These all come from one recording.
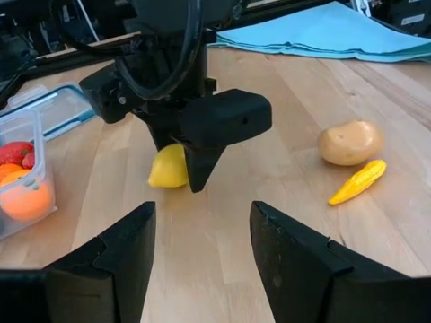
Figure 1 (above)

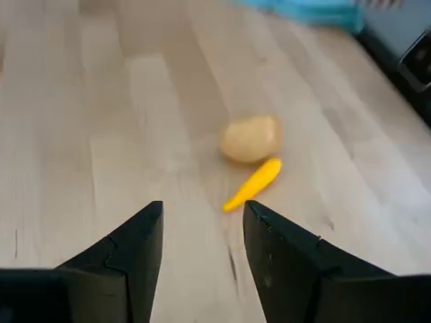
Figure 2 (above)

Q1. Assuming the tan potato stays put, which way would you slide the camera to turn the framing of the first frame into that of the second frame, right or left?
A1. Right

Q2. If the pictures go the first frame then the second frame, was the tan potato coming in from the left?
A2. No

